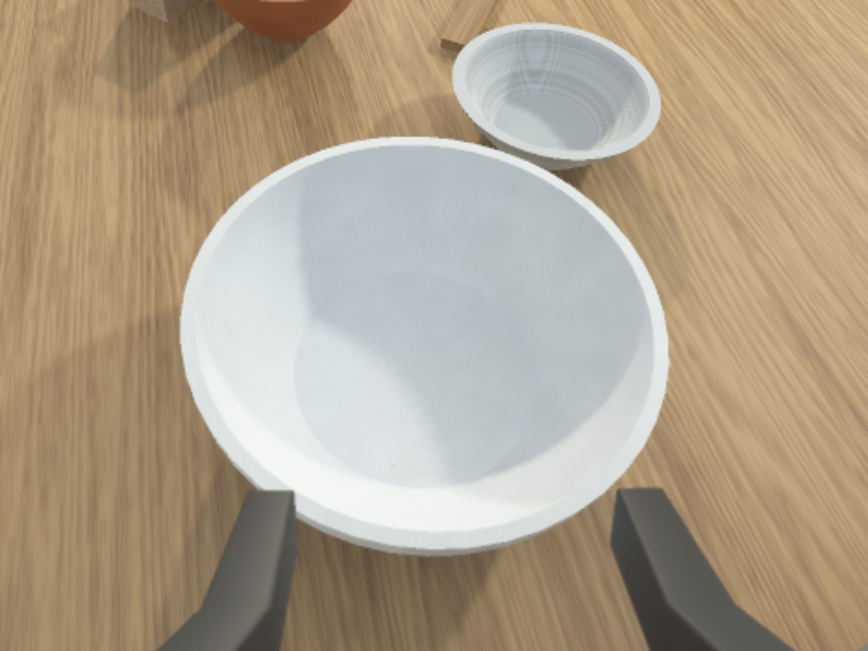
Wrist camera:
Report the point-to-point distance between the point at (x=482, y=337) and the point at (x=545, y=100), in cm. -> 14.2
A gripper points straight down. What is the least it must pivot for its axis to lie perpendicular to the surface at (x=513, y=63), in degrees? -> 52
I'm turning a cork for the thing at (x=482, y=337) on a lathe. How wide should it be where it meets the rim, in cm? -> 13.9
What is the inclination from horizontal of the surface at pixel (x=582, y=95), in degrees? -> 49
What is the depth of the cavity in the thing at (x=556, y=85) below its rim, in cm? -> 2.4
